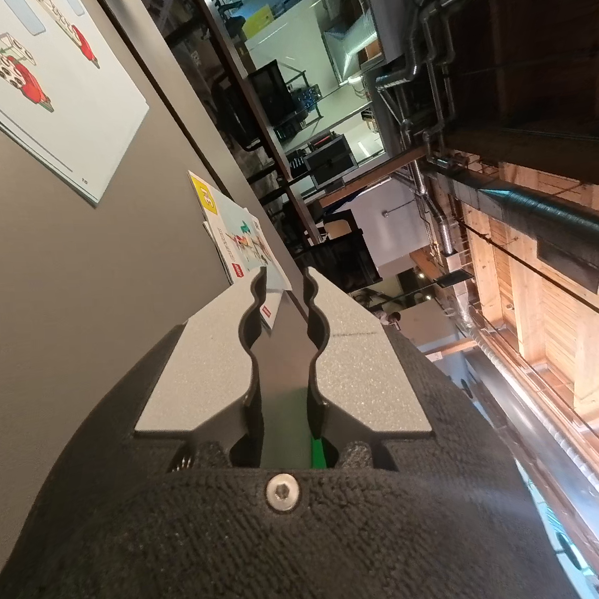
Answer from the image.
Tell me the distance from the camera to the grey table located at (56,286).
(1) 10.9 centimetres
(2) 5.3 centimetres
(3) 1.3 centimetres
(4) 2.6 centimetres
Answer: (1)
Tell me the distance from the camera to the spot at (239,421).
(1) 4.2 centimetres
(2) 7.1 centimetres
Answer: (2)
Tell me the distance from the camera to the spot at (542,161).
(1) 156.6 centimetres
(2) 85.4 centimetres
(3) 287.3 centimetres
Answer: (3)
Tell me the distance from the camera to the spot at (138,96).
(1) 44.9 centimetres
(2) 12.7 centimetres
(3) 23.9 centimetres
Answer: (3)
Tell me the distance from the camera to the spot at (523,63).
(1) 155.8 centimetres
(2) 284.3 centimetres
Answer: (2)
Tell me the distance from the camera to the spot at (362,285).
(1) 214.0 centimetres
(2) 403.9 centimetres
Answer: (1)
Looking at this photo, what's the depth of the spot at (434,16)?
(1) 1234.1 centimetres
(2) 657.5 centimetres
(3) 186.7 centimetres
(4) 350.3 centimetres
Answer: (4)
